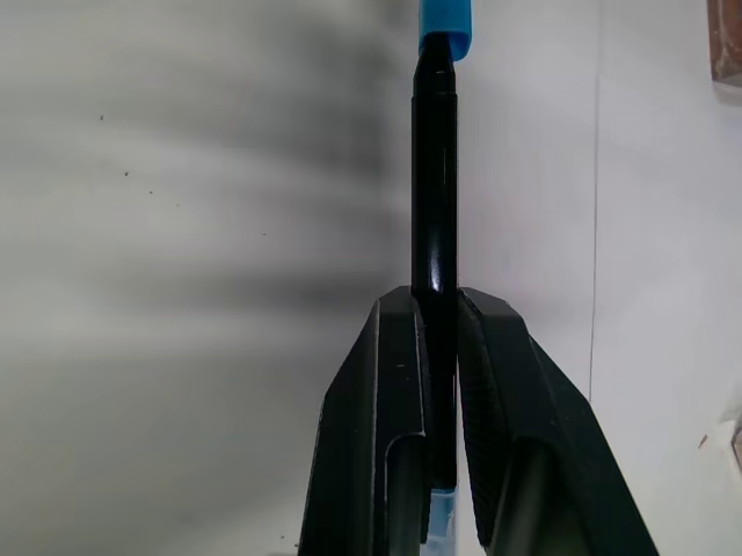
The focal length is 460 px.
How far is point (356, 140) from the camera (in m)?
0.16
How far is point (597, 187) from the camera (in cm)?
25.0
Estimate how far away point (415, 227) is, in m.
0.10
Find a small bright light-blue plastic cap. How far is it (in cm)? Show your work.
Position in the image: (442, 16)
Endpoints: (420, 30), (471, 30)
Span in the image = 471 − 420 = 51 px
Real span ≈ 1.1 cm
Distance from the camera = focal length × real span / span in the image = 460 × 1.1 / 51 = 9.9 cm
